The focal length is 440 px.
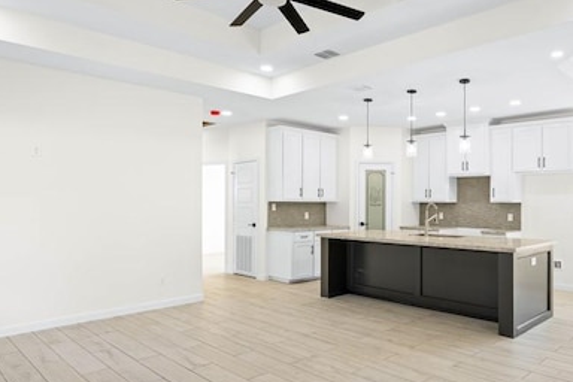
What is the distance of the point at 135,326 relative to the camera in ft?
16.5

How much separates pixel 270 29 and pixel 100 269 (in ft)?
11.0

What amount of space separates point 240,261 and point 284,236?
1.21m

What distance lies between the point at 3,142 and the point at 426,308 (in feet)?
16.0

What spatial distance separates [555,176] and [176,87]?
5.65 meters

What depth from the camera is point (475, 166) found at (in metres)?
7.08

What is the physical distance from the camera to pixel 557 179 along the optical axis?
638cm

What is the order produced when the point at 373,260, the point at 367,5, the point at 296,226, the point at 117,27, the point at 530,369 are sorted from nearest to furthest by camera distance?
1. the point at 530,369
2. the point at 367,5
3. the point at 117,27
4. the point at 373,260
5. the point at 296,226

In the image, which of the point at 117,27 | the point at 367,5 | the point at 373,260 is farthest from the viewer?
the point at 373,260

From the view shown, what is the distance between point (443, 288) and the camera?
5.05 metres

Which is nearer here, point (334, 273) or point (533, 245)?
point (533, 245)

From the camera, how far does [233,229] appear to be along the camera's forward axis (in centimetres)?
835

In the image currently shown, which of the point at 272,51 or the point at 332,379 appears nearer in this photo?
the point at 332,379

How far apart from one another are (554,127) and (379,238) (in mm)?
3306

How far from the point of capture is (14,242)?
4920 mm

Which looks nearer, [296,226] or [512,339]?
[512,339]

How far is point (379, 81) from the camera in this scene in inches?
199

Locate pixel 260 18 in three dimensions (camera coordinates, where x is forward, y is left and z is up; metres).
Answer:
(4.83, 0.25, 1.83)

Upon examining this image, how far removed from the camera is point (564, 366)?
3.27 meters

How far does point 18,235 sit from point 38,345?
1.16 m

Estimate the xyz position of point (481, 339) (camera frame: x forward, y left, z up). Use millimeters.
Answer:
(4021, -1877, -1429)

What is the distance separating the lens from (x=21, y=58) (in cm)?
484

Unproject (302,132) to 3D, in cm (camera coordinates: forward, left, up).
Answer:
(772, -31, 102)
